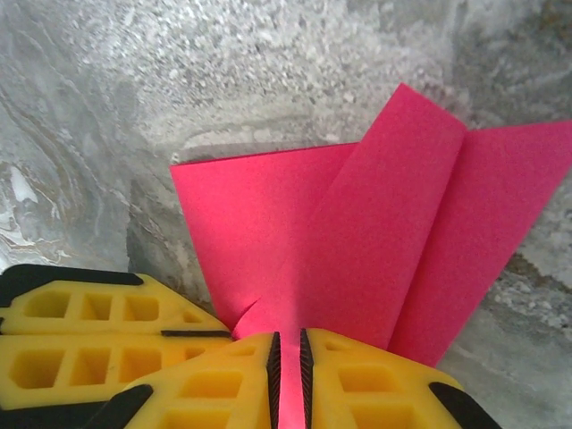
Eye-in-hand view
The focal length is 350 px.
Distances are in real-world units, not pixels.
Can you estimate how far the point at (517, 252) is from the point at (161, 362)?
91 mm

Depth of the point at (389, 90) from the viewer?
67 mm

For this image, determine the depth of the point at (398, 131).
67 mm

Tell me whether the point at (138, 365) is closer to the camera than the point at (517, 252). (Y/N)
N

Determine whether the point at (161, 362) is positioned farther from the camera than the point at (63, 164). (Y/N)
N

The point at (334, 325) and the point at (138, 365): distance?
56 mm

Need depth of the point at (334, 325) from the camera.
88 mm

